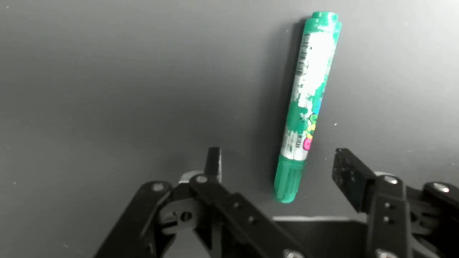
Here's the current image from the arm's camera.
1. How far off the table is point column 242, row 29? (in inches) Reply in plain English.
Its height is 0.0 inches.
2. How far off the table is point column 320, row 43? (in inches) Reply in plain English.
It's 0.6 inches up.
